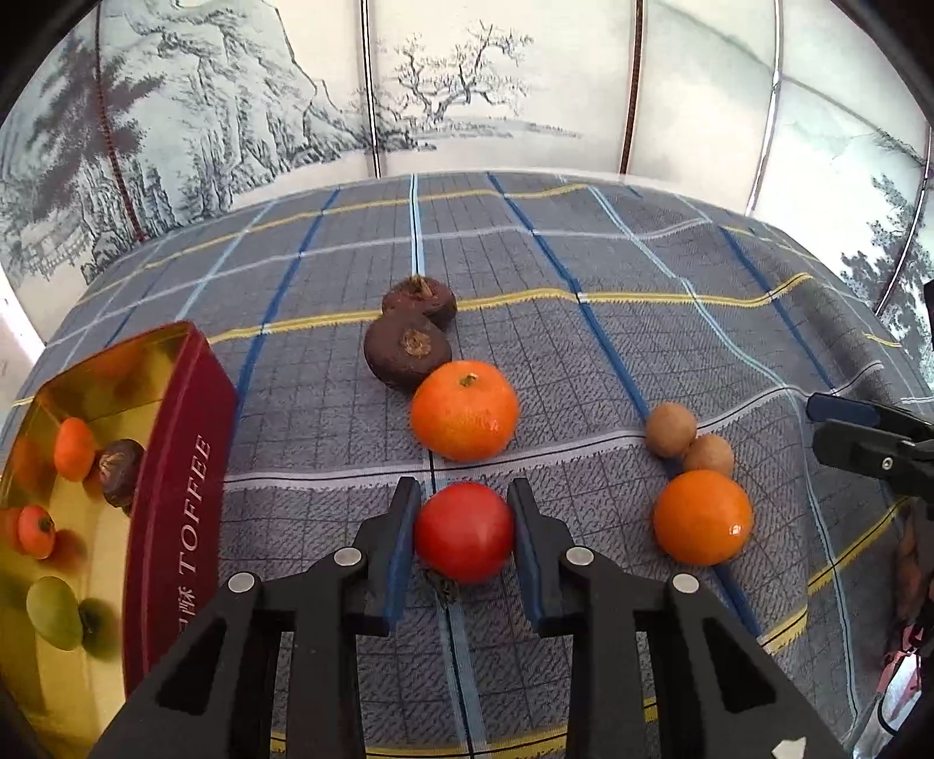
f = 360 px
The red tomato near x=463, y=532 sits 9.4 centimeters from the camera.
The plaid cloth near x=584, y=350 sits 18.7 centimeters from the camera.
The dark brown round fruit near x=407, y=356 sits 15.3 centimeters from the camera.
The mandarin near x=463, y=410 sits 12.4 centimeters from the camera.
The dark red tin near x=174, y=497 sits 9.5 centimeters from the camera.
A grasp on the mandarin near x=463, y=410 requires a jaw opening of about 3.9 centimeters.
